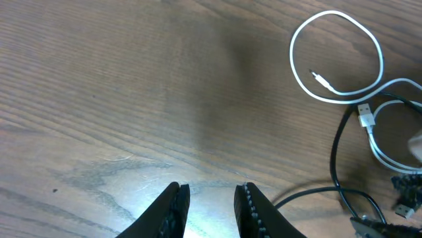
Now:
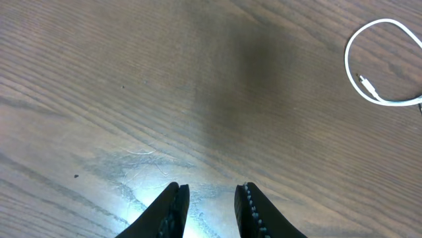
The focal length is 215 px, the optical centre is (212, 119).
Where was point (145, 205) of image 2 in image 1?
[128, 211]
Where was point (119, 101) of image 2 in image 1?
[91, 110]
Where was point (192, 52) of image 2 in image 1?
[159, 54]
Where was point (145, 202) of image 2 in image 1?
[128, 207]
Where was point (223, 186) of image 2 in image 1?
[203, 181]
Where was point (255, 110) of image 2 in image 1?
[227, 103]
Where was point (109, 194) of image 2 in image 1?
[91, 204]
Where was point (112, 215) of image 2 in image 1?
[96, 225]
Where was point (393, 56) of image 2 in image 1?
[356, 35]
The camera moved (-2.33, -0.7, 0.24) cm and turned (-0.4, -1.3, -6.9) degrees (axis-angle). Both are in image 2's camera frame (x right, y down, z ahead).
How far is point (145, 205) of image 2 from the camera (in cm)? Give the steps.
Same point in image 1: (128, 211)
Lens distortion: small
Corrected for the turn = (128, 211) rotated by (0.4, 1.3, 6.9) degrees = (124, 198)
Shift in x = 124 - 145 = -21 px
Pixels from centre = 124 - 212 = -88 px
Depth = (focal length * move right - pixels from centre * move ahead) / shift = (215 * (-2.33) - (-88) * 0.24) / (-21) = (-500.95 - (-21.12)) / (-21) = -479.83 / (-21) = 22.8 cm
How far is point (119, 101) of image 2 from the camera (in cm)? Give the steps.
Same point in image 1: (91, 110)
Lens distortion: small
Corrected for the turn = (91, 110) rotated by (0.4, 1.3, 6.9) degrees = (99, 95)
Shift in x = 99 - 119 = -20 px
Pixels from centre = 99 - 212 = -113 px
Depth = (focal length * move right - pixels from centre * move ahead) / shift = (215 * (-2.33) - (-113) * 0.24) / (-20) = (-500.95 - (-27.12)) / (-20) = -473.83 / (-20) = 23.7 cm
